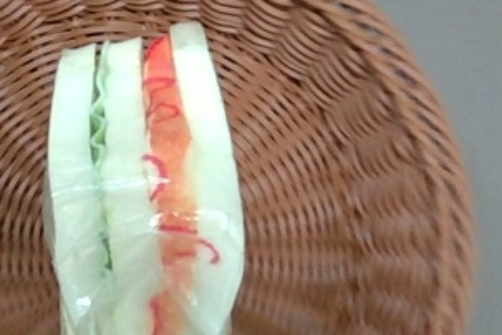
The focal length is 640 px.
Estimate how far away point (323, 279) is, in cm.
31.0
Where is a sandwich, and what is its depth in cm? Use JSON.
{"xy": [144, 241], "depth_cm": 14.6}
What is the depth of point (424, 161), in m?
0.258
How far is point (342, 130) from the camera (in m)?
0.299
